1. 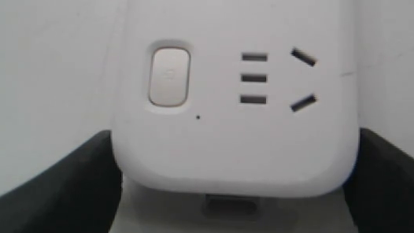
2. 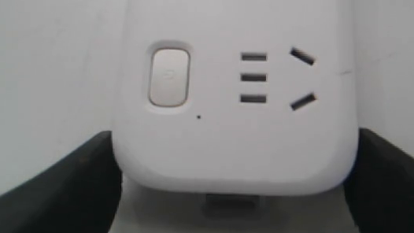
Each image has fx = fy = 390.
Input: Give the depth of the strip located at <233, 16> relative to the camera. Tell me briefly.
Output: Depth: 10.5 centimeters.
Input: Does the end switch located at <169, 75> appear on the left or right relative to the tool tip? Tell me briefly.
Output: Hmm, left.
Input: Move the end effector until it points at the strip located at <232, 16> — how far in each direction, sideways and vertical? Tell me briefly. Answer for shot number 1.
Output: Roughly 0.1 centimeters to the left and 4.9 centimeters up.
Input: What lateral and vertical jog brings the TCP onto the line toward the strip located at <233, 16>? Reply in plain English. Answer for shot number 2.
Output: 0.1 centimeters to the left and 4.8 centimeters up to line up with the strip located at <233, 16>.
